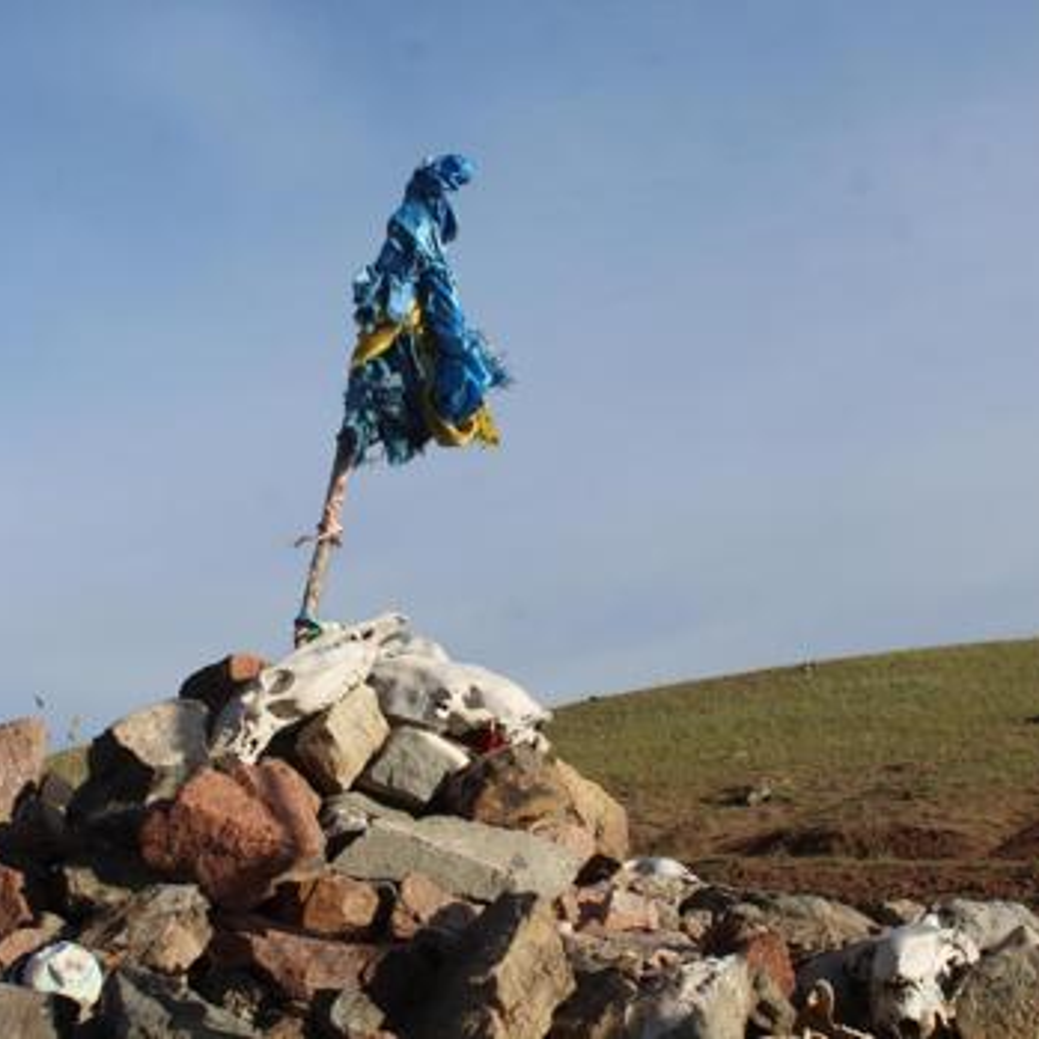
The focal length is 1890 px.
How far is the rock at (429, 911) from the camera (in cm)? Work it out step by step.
Endpoints: (390, 907), (481, 907)
True span ≈ 38.5 cm
Span in pixels = 481 - 390 = 91 px
Distance from the camera = focal length × true span / span in pixels = 1890 × 38.5 / 91 = 799.6 cm
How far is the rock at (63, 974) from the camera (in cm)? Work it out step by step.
Endpoints: (27, 958), (103, 985)
True span ≈ 31.8 cm
Span in pixels = √((103 - 27)² + (985 - 958)²) = 81 px
Distance from the camera = focal length × true span / span in pixels = 1890 × 31.8 / 81 = 742.0 cm
